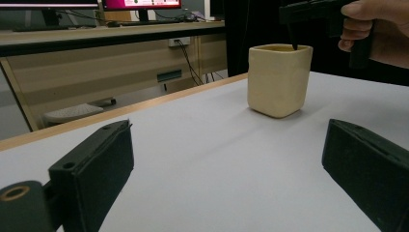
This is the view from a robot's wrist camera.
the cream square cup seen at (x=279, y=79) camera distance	31.7 centimeters
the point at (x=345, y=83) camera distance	50.2 centimeters
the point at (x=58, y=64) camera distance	113.9 centimeters
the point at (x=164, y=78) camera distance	156.0 centimeters
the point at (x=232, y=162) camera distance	25.3 centimeters
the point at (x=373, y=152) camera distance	6.9 centimeters
